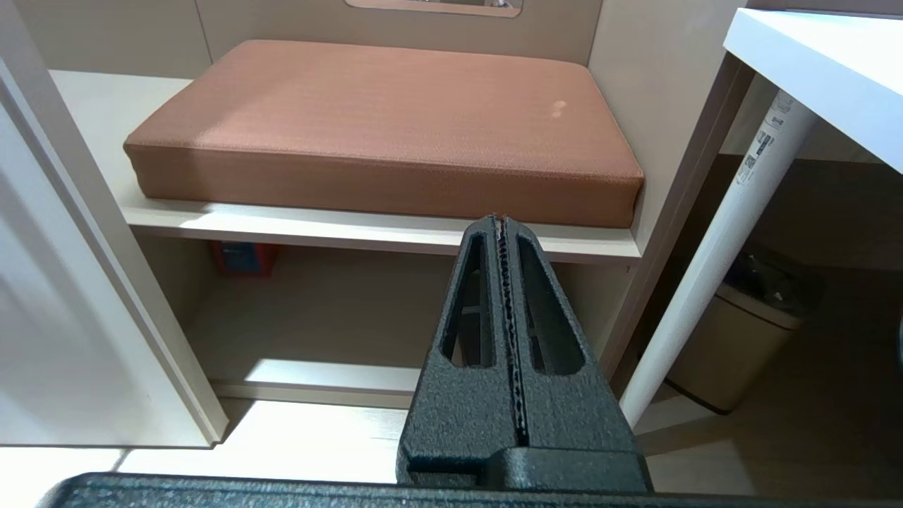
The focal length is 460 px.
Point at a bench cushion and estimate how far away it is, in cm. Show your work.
Pixel: (387, 120)
Edge pixels: (151, 115), (628, 145)
Span in pixels = sqrt((628 - 151)**2 + (145 - 115)**2) = 478 px
Real span ~ 67.0 cm
Depth = focal length * real span / span in pixels = 460 * 67.0 / 478 = 64.5 cm
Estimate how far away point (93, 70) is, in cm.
95.9
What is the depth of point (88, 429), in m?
0.756
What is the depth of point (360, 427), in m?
0.843
